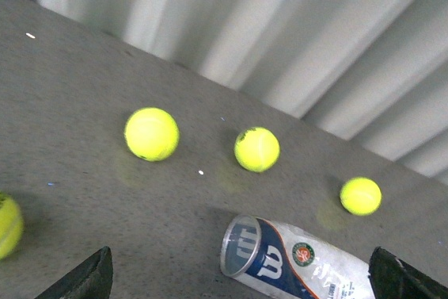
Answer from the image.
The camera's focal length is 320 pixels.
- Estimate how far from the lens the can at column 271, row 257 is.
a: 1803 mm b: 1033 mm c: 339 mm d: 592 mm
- c
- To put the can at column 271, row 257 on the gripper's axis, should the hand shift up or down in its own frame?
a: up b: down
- b
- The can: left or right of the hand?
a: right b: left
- a
